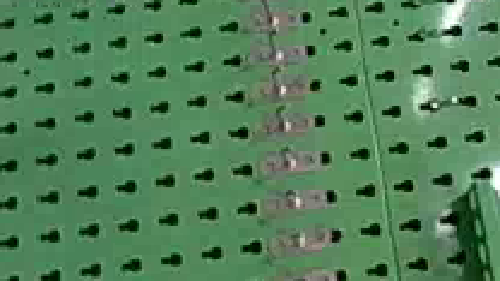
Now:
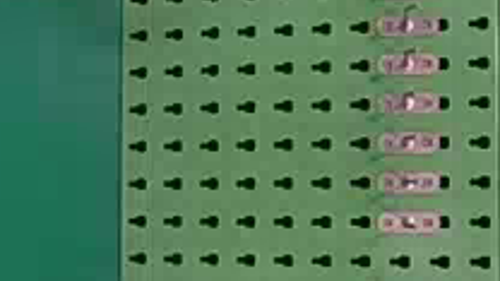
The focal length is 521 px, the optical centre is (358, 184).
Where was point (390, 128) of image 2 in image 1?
[281, 230]
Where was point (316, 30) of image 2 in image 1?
[195, 140]
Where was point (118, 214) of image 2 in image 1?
out of view
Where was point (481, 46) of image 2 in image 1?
[362, 137]
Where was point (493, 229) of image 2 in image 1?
out of view
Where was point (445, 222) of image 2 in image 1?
out of view
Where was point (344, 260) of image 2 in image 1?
out of view
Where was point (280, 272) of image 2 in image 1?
out of view
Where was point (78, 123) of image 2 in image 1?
out of view
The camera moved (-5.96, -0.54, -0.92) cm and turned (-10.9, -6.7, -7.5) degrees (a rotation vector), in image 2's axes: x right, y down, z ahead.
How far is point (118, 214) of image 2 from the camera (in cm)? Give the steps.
Same point in image 1: out of view, so can't triangulate
Depth ≈ 69.5 cm
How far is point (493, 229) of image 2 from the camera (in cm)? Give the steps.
Same point in image 1: out of view, so can't triangulate
Depth ≈ 64.8 cm
